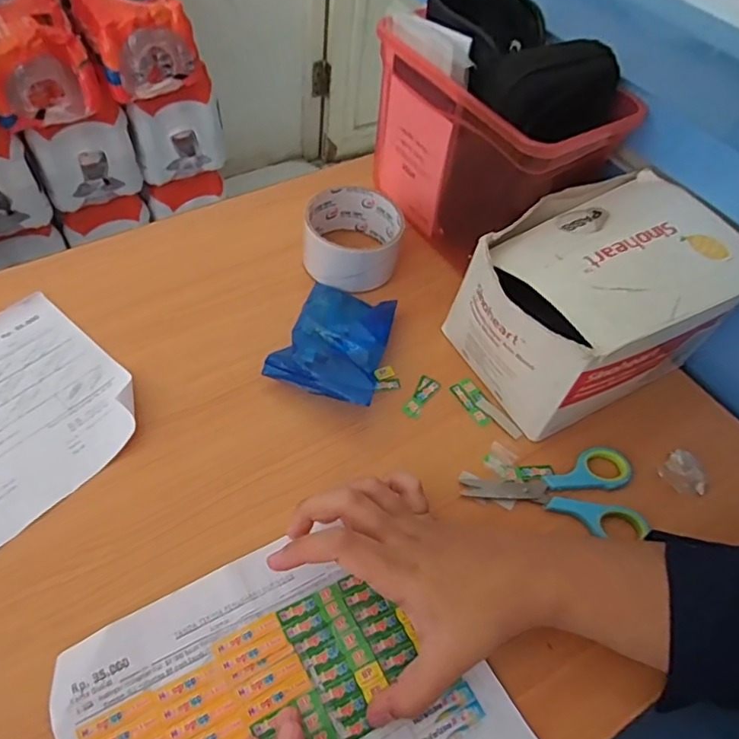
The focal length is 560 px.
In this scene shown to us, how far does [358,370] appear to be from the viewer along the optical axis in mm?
387

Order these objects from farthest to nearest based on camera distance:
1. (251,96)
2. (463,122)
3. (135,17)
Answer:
(251,96) > (135,17) > (463,122)

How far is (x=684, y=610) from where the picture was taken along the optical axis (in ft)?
1.025

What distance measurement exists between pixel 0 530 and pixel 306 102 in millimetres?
1670

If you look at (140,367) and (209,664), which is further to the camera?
(140,367)

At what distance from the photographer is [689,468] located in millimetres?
405

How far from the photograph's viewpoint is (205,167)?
53.29 inches

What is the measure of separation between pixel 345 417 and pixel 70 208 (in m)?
1.135

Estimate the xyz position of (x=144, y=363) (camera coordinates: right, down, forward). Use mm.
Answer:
(-167, -4, 399)

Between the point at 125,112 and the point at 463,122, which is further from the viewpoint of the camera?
the point at 125,112

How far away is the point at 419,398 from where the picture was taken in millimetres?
416

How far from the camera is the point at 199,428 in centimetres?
38.2

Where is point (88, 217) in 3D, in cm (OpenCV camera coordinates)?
(-66.4, -35.6, 127.9)

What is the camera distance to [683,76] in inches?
21.69

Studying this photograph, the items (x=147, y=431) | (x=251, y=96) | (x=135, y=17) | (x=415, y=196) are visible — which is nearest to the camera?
(x=147, y=431)

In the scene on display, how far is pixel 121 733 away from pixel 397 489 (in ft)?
0.652

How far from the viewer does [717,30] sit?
50.6 cm

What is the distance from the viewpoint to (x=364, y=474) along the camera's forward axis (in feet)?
1.274

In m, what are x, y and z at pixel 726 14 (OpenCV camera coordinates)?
(0.283, -0.282, 0.497)

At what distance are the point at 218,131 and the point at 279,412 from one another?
3.692ft

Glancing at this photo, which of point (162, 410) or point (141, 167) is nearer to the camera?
point (162, 410)

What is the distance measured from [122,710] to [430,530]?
0.190 m

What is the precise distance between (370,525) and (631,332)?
19.0 cm
